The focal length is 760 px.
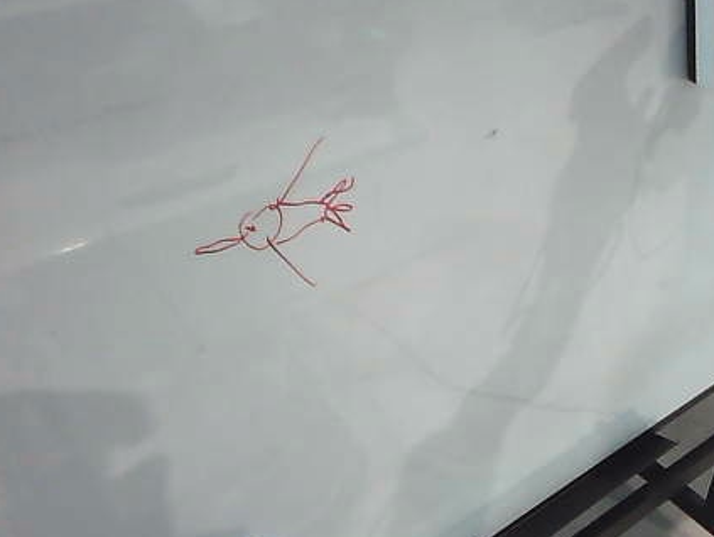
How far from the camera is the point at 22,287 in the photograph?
0.386 m

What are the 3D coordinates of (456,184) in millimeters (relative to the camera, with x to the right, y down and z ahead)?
(69, -58, 526)

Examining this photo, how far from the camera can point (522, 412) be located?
0.718m

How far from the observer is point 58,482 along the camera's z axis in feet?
1.475

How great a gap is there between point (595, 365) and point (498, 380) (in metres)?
0.149

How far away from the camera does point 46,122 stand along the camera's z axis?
357mm

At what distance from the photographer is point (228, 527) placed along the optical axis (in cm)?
54.8

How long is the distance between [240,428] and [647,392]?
548 mm

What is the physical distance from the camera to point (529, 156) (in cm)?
55.6

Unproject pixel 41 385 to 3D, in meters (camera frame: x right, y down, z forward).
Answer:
(-0.163, 0.061, 0.415)

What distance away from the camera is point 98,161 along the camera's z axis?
0.378m

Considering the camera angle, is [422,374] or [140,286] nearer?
[140,286]

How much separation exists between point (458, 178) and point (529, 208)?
89 millimetres

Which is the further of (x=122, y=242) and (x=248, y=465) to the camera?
(x=248, y=465)

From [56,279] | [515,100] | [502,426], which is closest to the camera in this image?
[56,279]

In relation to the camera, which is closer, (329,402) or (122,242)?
(122,242)

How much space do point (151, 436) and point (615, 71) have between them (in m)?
0.416

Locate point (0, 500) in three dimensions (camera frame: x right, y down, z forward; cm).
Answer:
(-19.1, 12.6, 43.4)

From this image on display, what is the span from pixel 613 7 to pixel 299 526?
449 millimetres

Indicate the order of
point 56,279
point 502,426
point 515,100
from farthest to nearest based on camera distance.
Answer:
1. point 502,426
2. point 515,100
3. point 56,279

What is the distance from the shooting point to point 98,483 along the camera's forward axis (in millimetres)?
466

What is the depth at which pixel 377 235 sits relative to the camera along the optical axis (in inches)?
19.86

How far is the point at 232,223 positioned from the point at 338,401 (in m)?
0.180
